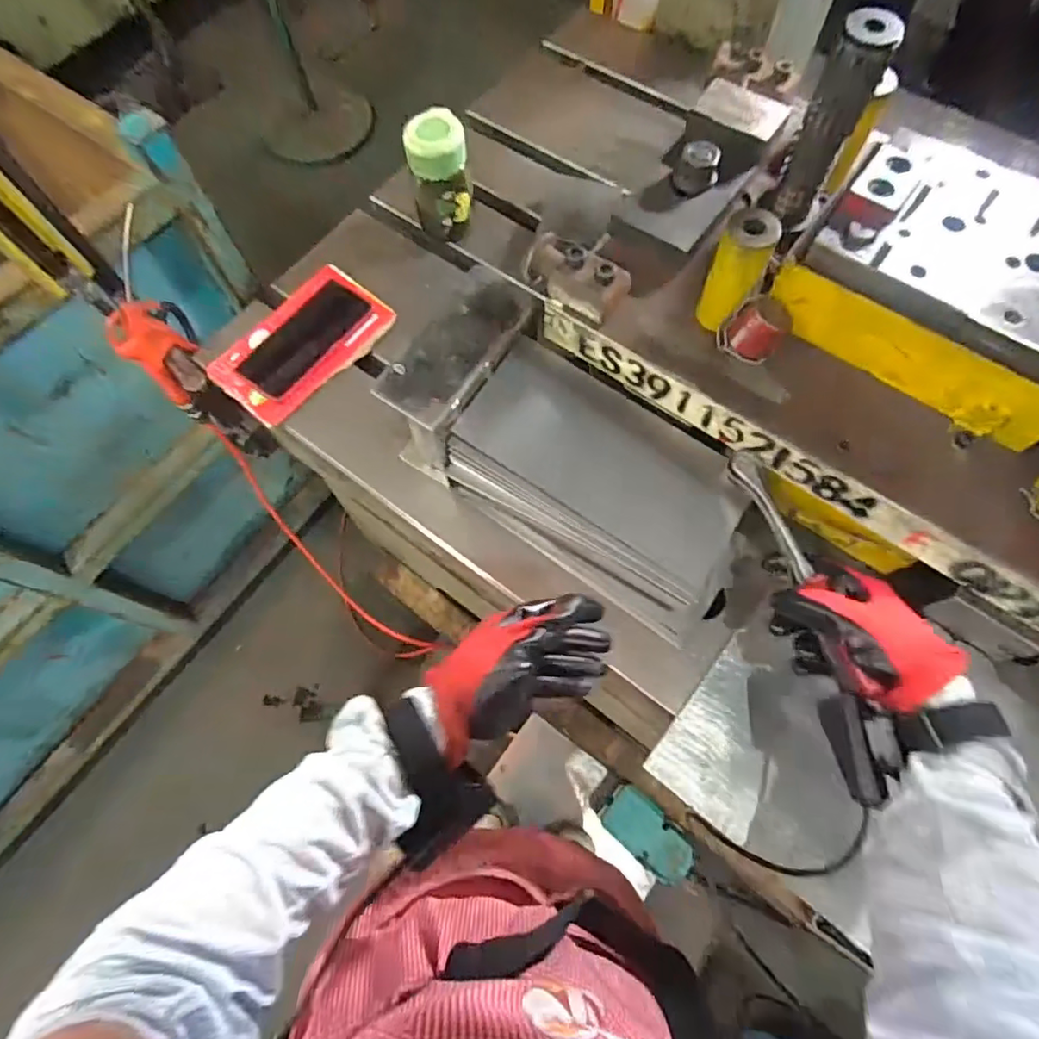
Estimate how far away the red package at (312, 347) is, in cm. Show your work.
Edge pixels: (237, 402), (368, 291)
Actual size ≈ 19.8 cm
Size in the image = √((368 − 237)² + (402 − 291)²) = 172 px
Focal length ≈ 590 px
Distance from the camera = focal length × actual size ÷ size in the image = 590 × 19.8 ÷ 172 = 67.9 cm
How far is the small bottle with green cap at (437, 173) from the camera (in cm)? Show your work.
Edge pixels: (429, 107), (446, 241)
Actual size ≈ 15.7 cm
Size in the image = √((446 − 429)² + (241 − 107)²) = 135 px
Distance from the camera = focal length × actual size ÷ size in the image = 590 × 15.7 ÷ 135 = 68.6 cm
